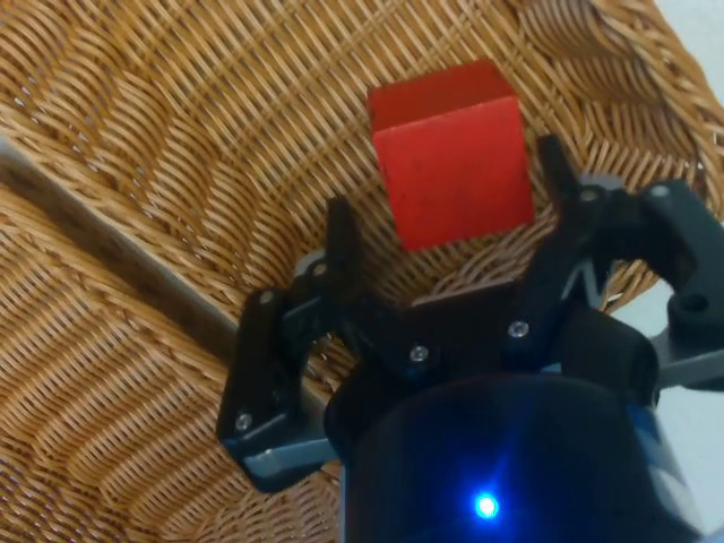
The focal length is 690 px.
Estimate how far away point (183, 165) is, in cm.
27.8
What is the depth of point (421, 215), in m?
0.250
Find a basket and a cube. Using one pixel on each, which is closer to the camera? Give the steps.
Basket: at (137, 135), depth ≈ 26.6 cm
Cube: at (453, 154), depth ≈ 23.5 cm
Comparison: 23.5 < 26.6
Closer to the camera: cube
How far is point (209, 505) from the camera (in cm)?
43.2
